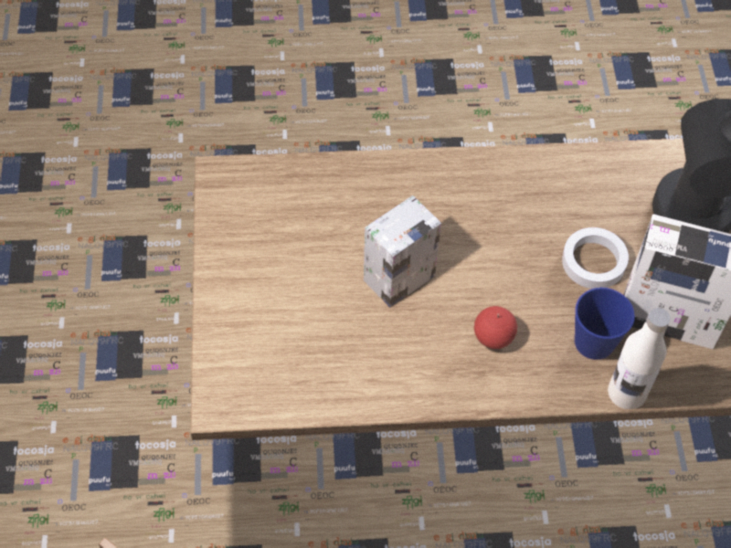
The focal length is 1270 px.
**distance from camera to the cup at (601, 321) in cm? Format: JSON**
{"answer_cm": 200}

**What depth does the camera see the box at (683, 279) at in cm? Format: JSON**
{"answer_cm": 187}

**Say the depth of the spot at pixel (725, 96). Give it in cm. Format: JSON**
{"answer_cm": 315}

**The spot at pixel (569, 239) is less than 120 centimetres from camera, true? Format: JSON**
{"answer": false}

**So how far away from us is the spot at pixel (376, 271) in this picture in cm? Format: JSON**
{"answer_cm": 199}

**The spot at pixel (448, 487) closer than the spot at pixel (389, 298)? Format: JSON**
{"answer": false}

**how far away is the cup at (601, 321) from the box at (683, 279)
Give it in cm. Format: JSON**
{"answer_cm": 18}

**So how far away from us is the spot at pixel (701, 315) in this picture in cm? Format: JSON**
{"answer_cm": 193}

